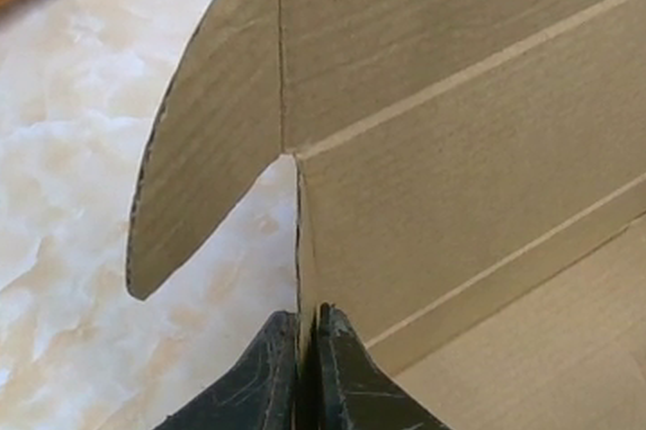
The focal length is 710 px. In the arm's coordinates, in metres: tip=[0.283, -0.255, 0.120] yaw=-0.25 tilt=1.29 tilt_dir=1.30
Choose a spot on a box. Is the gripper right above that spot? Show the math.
Box: at (502, 54)
Where the gripper would land: (285, 411)
Offset right in the image ~ 0.034 m
Offset up in the image ~ 0.044 m
Image right, in the arm's axes = (cos(yaw), sin(yaw)) = (cos(-0.25), sin(-0.25)) = (0.969, -0.247)
Image up, in the arm's axes = (-sin(yaw), cos(yaw)) = (0.247, 0.969)
Move = offset right * image right + offset up * image up = 0.034 * (0.969, -0.247) + 0.044 * (0.247, 0.969) = (0.044, 0.034) m
New position = tip + move = (0.283, -0.255) + (0.044, 0.034) = (0.327, -0.221) m
Distance to move = sqrt(0.044**2 + 0.034**2) = 0.056 m
Lined up (within 0.02 m)? 0.056 >= 0.02, so no
